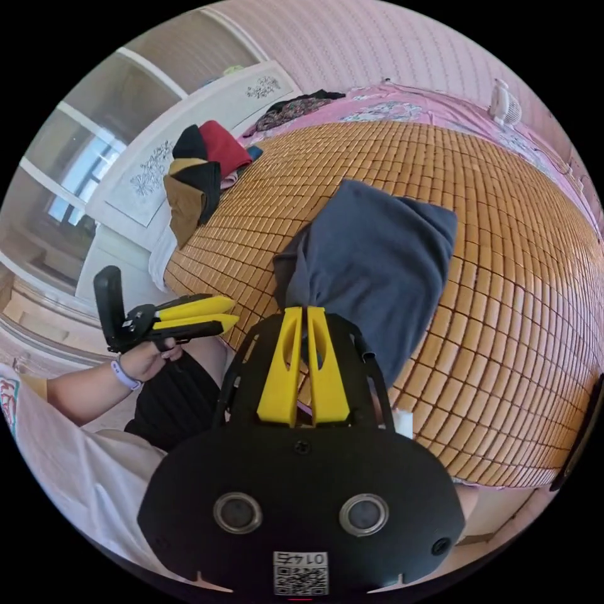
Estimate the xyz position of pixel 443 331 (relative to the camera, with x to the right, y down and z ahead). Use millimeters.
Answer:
(163, 28, 164)

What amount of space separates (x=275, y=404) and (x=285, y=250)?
0.26 m

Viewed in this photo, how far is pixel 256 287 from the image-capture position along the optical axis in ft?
0.98

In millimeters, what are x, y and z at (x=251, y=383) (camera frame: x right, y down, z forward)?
(-21, 32, 68)

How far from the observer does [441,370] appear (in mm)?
154

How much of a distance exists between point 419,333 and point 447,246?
12.0 centimetres

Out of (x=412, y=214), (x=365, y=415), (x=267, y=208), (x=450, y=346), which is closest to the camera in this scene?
(x=365, y=415)

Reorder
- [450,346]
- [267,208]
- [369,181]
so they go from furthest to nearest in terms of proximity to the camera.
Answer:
[267,208]
[369,181]
[450,346]

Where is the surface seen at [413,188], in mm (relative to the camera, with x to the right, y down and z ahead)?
(196, -210, 234)

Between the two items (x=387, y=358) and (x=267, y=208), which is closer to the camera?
(x=387, y=358)

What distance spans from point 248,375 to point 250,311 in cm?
22.8

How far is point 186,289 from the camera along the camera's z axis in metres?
0.41

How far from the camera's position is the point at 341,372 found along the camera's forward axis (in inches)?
2.87

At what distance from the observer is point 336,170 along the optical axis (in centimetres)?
31.9

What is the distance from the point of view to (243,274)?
324 mm

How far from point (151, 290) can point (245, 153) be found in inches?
39.25

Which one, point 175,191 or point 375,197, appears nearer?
point 375,197

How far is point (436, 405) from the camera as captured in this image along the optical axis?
14.4 centimetres

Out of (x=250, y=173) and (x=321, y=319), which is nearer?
(x=321, y=319)

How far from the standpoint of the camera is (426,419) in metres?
0.14

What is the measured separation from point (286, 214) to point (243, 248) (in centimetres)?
11.5

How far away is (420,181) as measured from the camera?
232 mm

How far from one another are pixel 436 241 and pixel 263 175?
50.1cm
